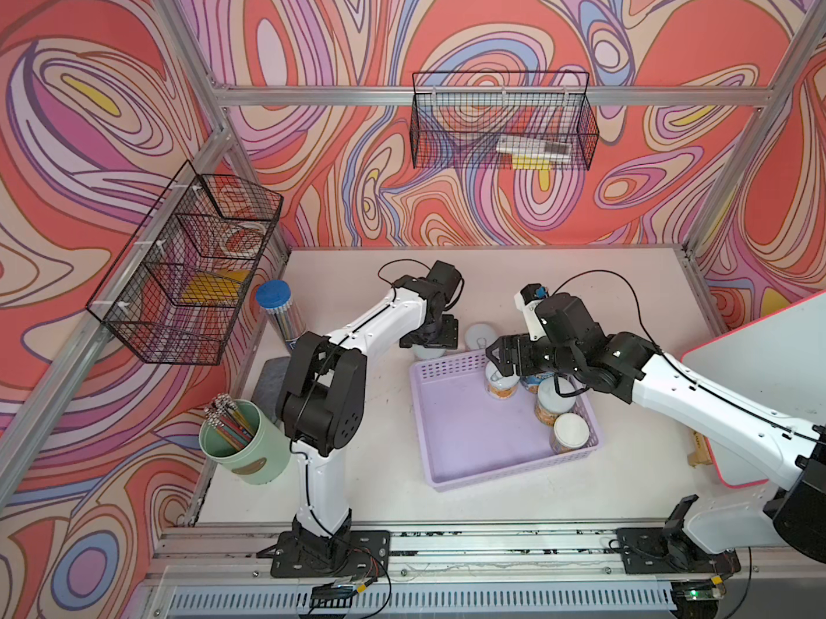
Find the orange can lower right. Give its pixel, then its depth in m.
(569, 430), 0.812 m
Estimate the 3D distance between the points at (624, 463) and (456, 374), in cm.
38.9
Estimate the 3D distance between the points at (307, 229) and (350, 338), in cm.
76.2
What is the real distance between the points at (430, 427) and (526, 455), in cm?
20.7
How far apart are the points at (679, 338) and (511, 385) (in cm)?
45.1
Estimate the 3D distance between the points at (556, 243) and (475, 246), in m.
0.237
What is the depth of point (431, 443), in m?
0.874
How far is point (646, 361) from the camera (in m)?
0.536
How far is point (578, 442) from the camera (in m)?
0.808
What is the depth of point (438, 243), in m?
1.264
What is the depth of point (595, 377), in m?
0.554
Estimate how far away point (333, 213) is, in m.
1.170
